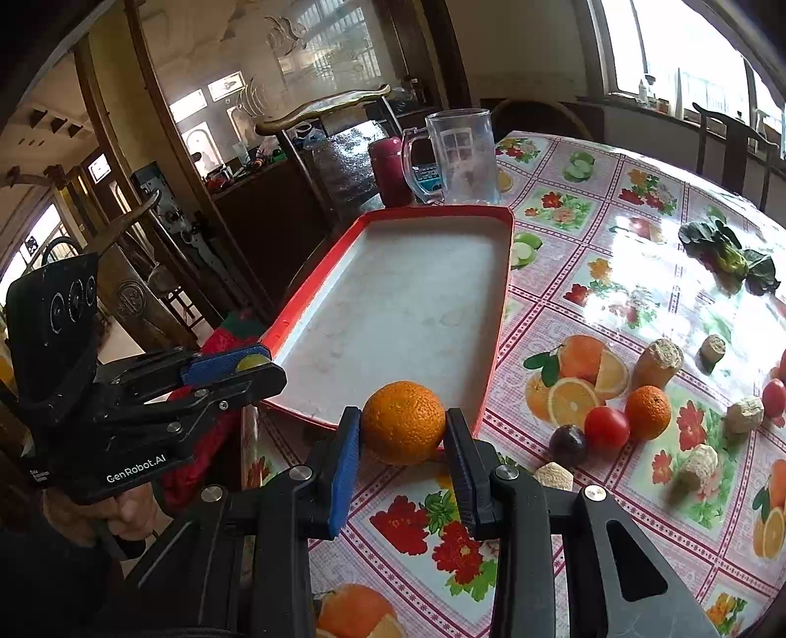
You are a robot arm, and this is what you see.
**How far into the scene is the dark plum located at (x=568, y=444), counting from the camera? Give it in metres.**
Close to 0.150 m.

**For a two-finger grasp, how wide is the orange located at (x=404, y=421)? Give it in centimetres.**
Just about 3.2 cm.

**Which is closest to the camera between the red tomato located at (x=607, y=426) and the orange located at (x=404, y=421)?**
the orange

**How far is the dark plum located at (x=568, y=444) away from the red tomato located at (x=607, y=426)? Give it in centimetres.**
I get 2.8 cm.

